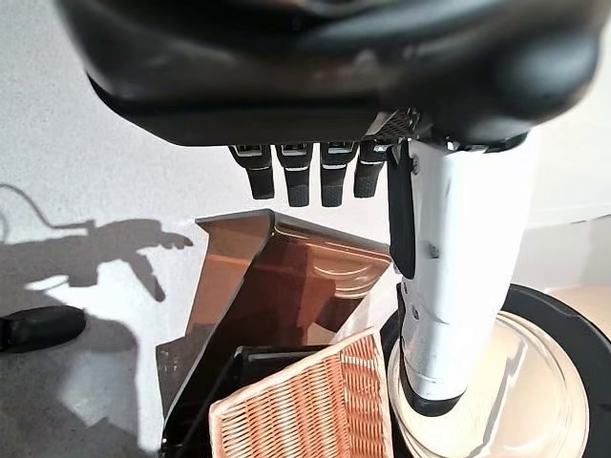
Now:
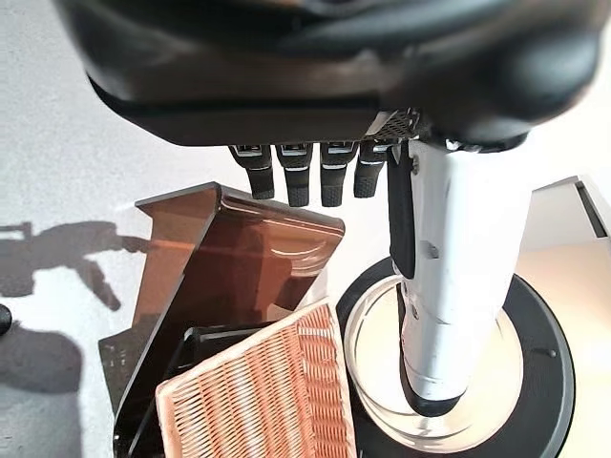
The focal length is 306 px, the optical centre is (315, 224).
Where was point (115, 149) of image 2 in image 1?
[181, 170]
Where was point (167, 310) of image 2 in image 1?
[218, 325]
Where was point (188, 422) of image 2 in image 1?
[233, 440]
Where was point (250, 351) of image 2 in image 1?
[294, 378]
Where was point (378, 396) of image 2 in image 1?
[422, 435]
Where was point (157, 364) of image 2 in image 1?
[206, 371]
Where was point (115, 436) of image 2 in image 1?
[164, 439]
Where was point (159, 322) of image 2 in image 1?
[211, 336]
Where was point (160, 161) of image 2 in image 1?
[219, 181]
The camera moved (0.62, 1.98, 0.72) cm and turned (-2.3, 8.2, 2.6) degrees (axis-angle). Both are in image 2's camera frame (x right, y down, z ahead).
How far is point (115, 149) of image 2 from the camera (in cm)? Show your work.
Match in image 1: (181, 170)
Lens distortion: small
Corrected for the turn = (181, 170) rotated by (2.3, -8.2, -2.6) degrees = (121, 160)
Shift in y = 160 − 149 = 11 px
Pixels from centre = 160 − 224 = -64 px
Depth = (focal length × move down − pixels from centre × move ahead) / shift = (306 × 1.98 − (-64) × 0.72) / 11 = (605.88 − (-46.08)) / 11 = 651.96 / 11 = 59.3 cm
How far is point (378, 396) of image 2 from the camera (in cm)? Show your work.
Match in image 1: (422, 435)
Lens distortion: small
Corrected for the turn = (422, 435) rotated by (2.3, -8.2, -2.6) degrees = (381, 406)
Shift in y = 406 − 396 = 10 px
Pixels from centre = 406 − 224 = 182 px
Depth = (focal length × move down − pixels from centre × move ahead) / shift = (306 × 1.98 − 182 × 0.72) / 10 = (605.88 − 131.04) / 10 = 474.84 / 10 = 47.5 cm
